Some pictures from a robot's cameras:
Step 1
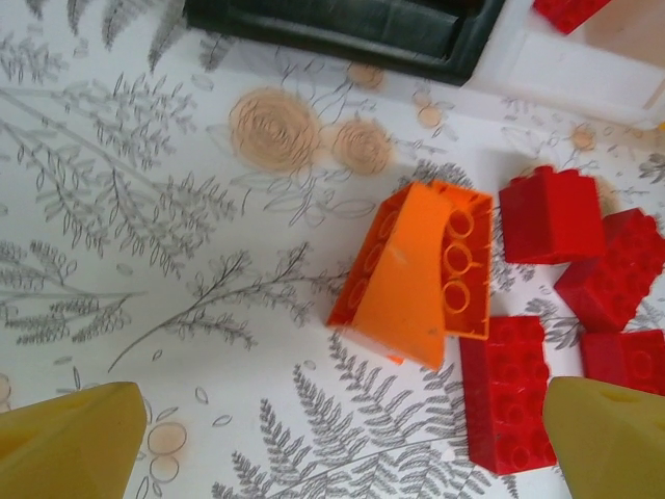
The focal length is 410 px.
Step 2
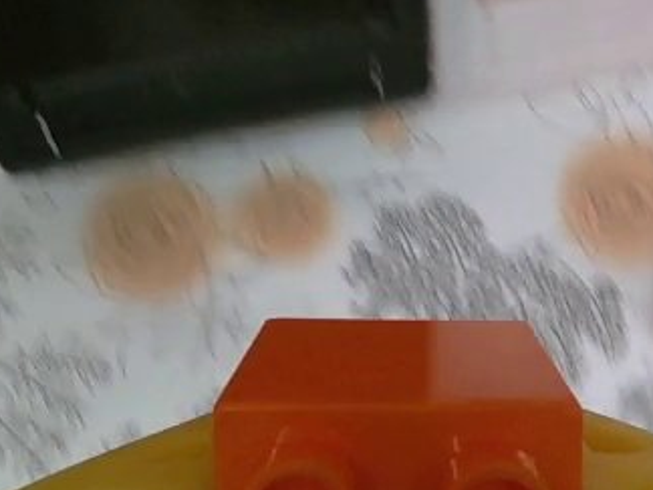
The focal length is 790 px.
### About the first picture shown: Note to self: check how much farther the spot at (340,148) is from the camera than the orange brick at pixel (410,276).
around 1.4in

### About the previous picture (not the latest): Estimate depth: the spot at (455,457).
around 7.0in

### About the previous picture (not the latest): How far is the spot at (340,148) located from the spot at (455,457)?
around 5.8in

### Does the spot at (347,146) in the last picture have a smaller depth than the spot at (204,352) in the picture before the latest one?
no

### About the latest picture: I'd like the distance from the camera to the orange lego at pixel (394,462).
around 2.8in

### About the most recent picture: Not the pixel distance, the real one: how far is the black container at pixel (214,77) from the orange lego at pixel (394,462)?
around 6.1in

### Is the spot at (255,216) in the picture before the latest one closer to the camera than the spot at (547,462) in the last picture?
no

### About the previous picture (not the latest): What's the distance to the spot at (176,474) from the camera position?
around 5.6in

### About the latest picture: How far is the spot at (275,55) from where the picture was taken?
around 8.1in

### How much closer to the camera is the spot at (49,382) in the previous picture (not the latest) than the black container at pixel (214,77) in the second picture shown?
2.8in

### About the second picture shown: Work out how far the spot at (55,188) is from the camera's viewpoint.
around 9.8in

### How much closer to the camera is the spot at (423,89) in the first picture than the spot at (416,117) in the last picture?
1.5in

